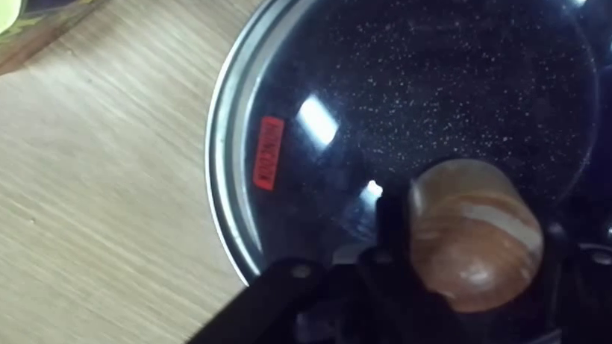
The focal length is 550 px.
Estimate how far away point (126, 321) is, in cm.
32.3
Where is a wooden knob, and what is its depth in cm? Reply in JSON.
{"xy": [475, 229], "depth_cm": 13.8}
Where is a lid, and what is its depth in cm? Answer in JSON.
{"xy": [469, 36], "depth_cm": 17.1}
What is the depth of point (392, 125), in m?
0.179
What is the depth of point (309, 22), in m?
0.168
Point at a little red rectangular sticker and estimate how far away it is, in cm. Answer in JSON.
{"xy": [273, 126], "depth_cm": 17.6}
